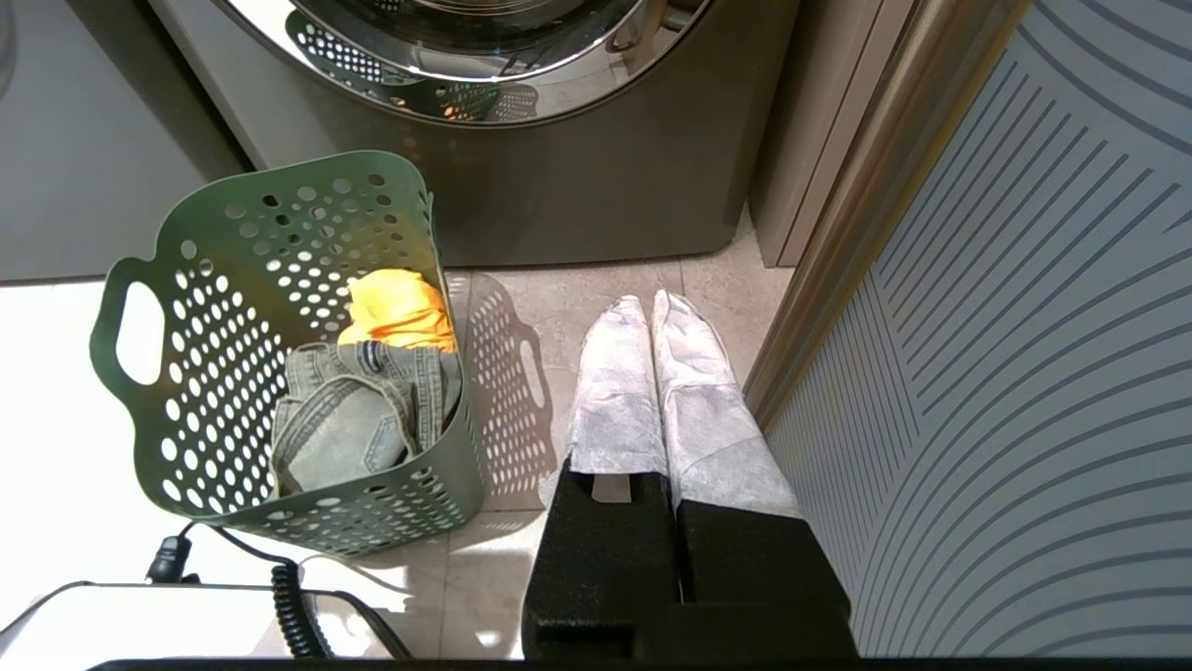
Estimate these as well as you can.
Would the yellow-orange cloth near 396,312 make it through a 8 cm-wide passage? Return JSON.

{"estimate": false}

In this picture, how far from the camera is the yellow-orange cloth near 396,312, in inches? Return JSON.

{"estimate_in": 30.0}

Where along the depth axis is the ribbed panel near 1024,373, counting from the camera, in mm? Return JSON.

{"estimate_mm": 270}

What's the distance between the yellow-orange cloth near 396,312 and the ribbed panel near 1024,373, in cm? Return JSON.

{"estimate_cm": 66.9}

